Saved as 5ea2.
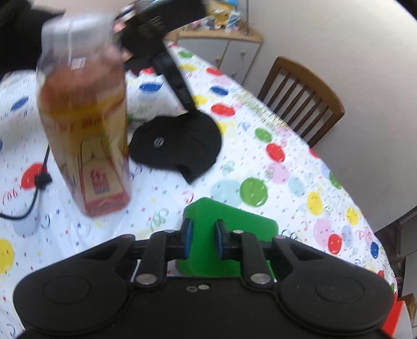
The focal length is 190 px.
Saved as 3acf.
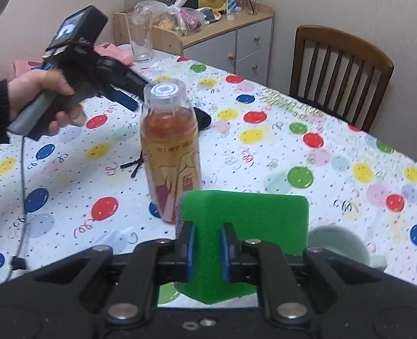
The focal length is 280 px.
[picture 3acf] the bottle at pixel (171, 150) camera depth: 11.9 inches
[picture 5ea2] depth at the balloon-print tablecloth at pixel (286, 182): 11.7 inches
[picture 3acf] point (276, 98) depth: 24.2 inches
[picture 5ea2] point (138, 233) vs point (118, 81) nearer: point (118, 81)
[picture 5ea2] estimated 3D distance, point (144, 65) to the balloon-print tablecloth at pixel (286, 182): 10.5 inches
